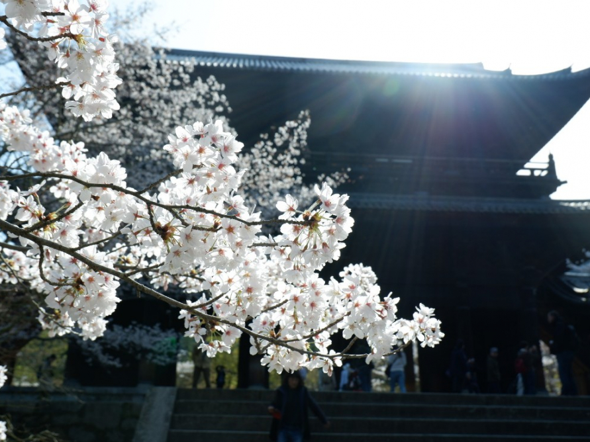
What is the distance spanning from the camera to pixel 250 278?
8.84 ft

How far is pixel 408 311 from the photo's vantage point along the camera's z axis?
1308 cm

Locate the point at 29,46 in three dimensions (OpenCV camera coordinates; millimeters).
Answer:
(-4705, -3092, 9146)

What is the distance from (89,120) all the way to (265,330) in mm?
1400

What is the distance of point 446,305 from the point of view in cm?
1306

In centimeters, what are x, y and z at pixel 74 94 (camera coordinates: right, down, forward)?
(-102, -58, 239)

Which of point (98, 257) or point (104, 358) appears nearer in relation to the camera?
point (98, 257)

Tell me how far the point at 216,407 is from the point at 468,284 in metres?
7.33

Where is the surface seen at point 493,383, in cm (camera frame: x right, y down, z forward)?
(411, 336, 1093)

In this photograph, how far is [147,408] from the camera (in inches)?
300

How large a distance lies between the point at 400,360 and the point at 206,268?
837 cm

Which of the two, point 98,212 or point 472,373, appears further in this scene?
point 472,373

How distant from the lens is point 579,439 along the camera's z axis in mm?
7966

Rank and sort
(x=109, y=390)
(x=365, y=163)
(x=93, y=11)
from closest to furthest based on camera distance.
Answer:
(x=93, y=11) → (x=109, y=390) → (x=365, y=163)

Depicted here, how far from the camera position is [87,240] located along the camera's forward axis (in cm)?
392

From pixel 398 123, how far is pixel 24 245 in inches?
479

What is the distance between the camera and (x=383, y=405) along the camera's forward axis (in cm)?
830

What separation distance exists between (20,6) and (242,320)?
1734mm

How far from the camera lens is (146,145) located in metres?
9.77

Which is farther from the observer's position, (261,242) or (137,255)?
(137,255)

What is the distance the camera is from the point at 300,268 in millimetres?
2462

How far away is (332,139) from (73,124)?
6767mm

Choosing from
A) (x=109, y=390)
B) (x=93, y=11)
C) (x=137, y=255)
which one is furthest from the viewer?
(x=109, y=390)
